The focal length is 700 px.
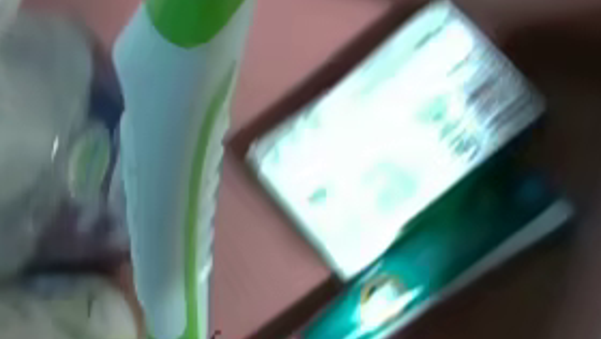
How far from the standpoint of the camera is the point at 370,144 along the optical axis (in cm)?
24.6

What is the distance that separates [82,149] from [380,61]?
0.360 feet

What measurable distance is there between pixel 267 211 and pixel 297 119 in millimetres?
45

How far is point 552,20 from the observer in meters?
0.246

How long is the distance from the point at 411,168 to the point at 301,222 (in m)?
0.041

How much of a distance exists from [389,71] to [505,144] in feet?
0.144

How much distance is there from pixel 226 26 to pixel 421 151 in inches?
7.27

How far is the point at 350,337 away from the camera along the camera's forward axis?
0.819ft

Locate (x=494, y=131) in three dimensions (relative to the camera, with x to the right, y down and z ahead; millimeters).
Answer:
(61, -13, 243)

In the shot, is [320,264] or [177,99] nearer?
[177,99]

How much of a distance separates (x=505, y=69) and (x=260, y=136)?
9.2 centimetres

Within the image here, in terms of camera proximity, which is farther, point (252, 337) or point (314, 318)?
point (252, 337)

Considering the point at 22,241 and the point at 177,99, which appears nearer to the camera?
the point at 177,99

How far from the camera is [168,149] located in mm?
70

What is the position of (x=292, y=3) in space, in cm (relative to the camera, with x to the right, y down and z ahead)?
(-0.4, -6.7, 28.2)

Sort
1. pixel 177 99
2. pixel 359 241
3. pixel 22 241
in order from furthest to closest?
1. pixel 359 241
2. pixel 22 241
3. pixel 177 99

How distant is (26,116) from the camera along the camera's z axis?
0.566 feet

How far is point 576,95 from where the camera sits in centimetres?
26.6

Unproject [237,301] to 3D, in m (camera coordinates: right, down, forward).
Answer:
(-0.026, 0.052, 0.276)

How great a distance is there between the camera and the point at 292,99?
279 millimetres

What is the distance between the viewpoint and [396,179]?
0.244 meters

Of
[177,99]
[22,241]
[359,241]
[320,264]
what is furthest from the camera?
[320,264]

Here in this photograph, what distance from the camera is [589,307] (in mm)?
208
